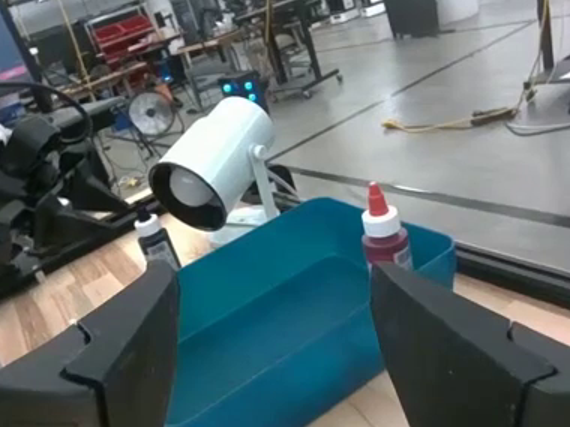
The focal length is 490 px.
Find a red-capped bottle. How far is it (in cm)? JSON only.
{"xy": [386, 235], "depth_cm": 37.5}
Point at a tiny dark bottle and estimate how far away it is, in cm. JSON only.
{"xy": [153, 235], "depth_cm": 53.7}
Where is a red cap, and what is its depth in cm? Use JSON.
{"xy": [375, 198], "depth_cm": 37.5}
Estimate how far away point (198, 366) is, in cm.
43.7
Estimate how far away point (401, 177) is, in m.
2.777
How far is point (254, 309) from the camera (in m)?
0.488
